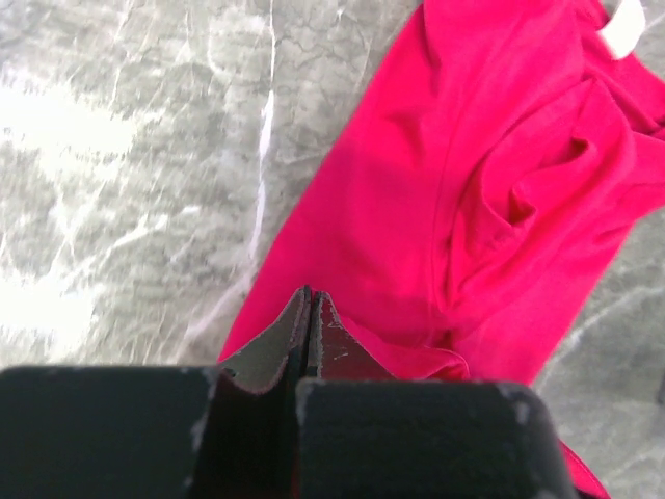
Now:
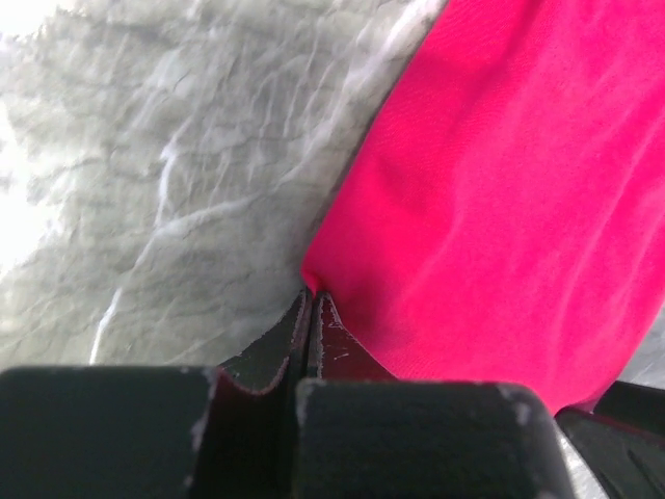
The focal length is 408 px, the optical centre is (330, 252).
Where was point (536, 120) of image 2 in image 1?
hidden
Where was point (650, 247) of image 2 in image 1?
hidden
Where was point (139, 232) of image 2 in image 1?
hidden
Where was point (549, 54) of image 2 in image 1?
hidden
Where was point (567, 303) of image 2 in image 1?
hidden
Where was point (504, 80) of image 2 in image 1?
hidden
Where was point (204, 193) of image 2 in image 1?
hidden
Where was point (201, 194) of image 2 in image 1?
hidden
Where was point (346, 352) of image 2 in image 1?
on the gripper
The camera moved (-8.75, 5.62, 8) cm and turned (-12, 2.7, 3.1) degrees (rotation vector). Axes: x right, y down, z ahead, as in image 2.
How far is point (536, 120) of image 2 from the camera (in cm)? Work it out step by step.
In image 1: hidden, so can't triangulate
Depth by eye ≈ 15.4 cm
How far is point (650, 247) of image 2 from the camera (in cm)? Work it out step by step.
In image 1: hidden, so can't triangulate
Depth by eye ≈ 21.9 cm
